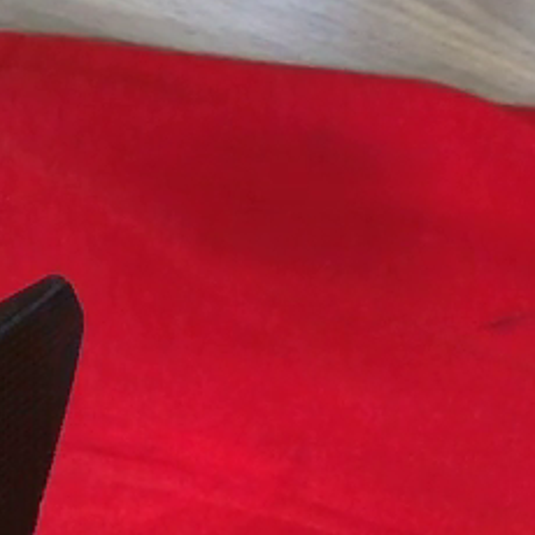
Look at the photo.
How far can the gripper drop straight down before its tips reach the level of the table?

8.0 cm

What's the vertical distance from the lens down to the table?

22.0 cm

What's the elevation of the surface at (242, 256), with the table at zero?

0.0 cm

